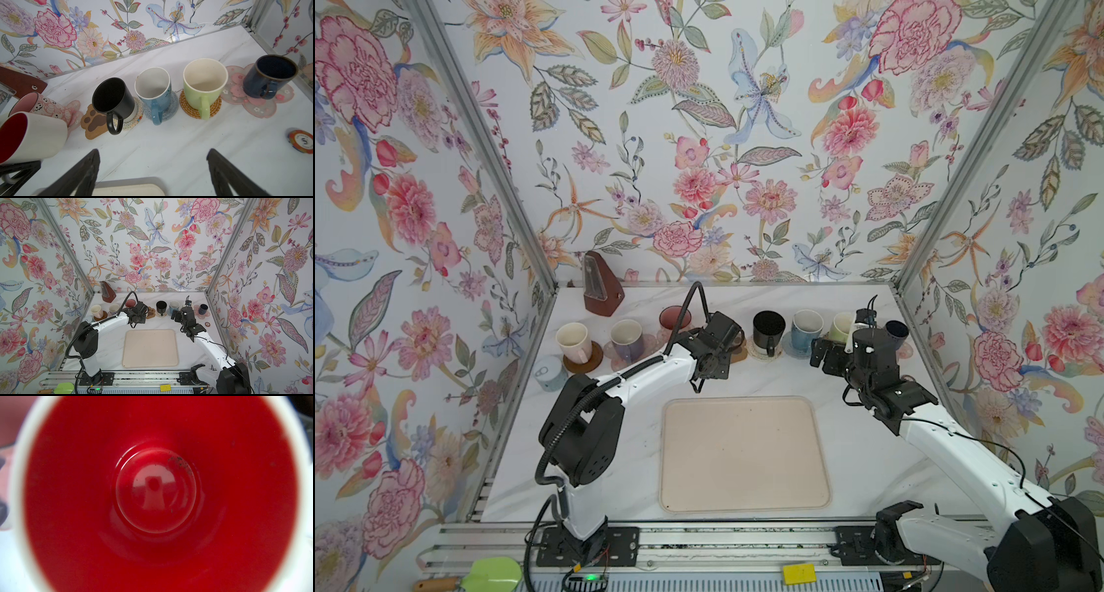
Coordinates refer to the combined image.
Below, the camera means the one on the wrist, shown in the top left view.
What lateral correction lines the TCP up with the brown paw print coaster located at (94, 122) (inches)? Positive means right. -7.2
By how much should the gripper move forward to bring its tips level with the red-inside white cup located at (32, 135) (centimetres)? 8.7
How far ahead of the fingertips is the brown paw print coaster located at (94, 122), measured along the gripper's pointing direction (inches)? 8.5
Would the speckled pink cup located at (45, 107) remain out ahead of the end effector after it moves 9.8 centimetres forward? Yes.
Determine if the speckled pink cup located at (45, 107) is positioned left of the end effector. Yes.
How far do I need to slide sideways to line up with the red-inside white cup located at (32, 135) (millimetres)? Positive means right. -219
